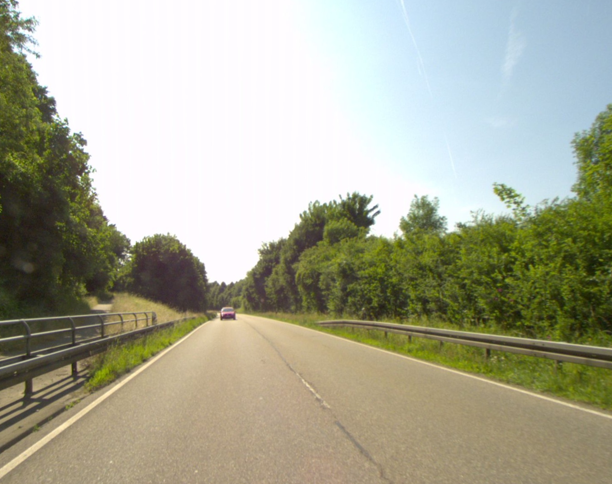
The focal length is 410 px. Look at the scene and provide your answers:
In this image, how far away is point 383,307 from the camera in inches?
851

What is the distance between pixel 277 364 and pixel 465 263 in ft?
25.9

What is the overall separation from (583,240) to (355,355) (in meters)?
6.24

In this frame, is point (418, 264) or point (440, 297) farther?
point (418, 264)

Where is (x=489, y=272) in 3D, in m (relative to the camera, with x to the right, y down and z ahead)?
(5.55, 1.06, 14.28)

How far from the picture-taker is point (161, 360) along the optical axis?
11187 millimetres

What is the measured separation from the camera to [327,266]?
29.6 meters

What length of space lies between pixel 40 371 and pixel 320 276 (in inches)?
998

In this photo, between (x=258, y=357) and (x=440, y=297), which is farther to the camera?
(x=440, y=297)

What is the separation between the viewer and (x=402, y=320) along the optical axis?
20061mm

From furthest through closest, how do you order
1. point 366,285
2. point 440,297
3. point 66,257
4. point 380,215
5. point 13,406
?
point 380,215 > point 366,285 > point 66,257 > point 440,297 > point 13,406

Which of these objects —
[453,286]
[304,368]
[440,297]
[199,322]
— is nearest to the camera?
[304,368]

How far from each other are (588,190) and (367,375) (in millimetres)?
11172

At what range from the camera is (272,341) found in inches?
684

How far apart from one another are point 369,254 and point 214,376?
20182 mm

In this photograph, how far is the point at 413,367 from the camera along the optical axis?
1052 centimetres

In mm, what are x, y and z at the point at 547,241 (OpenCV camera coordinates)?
(6384, 127, 12824)

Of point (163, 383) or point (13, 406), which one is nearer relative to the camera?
point (13, 406)

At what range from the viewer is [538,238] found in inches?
510

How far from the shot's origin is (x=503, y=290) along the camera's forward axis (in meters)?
13.6

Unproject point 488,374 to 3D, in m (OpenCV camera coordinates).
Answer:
(3.59, 2.73, 8.87)

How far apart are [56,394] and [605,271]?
13.0m

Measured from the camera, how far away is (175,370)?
31.4ft
